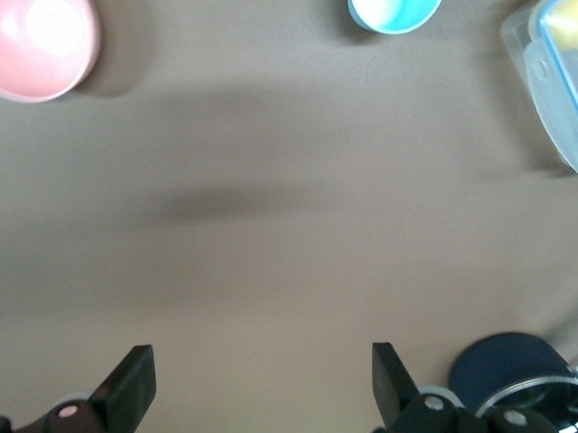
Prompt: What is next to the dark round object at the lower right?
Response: A black gripper finger

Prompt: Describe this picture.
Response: A robot's wrist or hand-held camera looks down at a mostly bare surface with a pink dish, a light blue cup and a clear container along the top, and black gripper fingers and a dark round object at the bottom.

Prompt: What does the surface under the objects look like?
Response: It is a plain, smooth, greyish-beige surface with soft shadows on it.

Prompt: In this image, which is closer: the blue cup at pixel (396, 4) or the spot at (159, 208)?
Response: the blue cup at pixel (396, 4)

